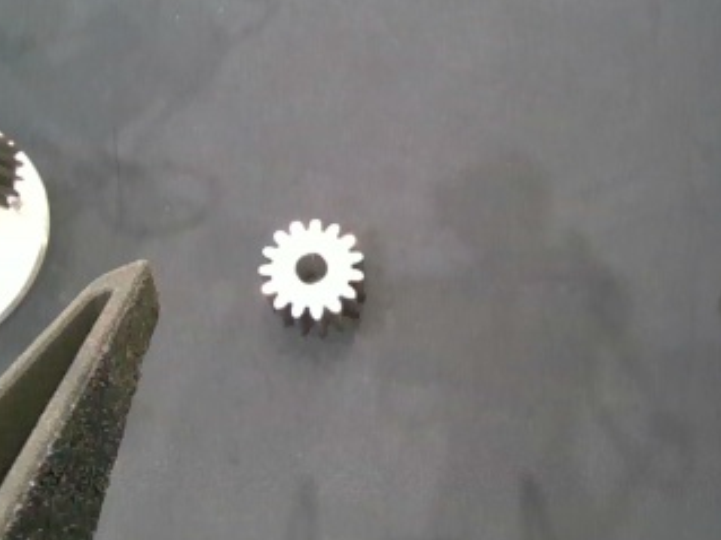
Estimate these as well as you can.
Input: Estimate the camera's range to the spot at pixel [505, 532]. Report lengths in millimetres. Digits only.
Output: 335
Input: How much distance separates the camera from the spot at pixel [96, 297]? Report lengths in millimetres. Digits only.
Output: 110
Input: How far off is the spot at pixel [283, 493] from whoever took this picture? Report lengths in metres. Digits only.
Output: 0.346
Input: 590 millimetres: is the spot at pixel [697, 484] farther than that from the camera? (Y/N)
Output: N
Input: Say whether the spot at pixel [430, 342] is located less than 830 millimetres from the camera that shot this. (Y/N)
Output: Y
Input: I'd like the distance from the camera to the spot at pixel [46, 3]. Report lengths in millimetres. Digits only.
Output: 450
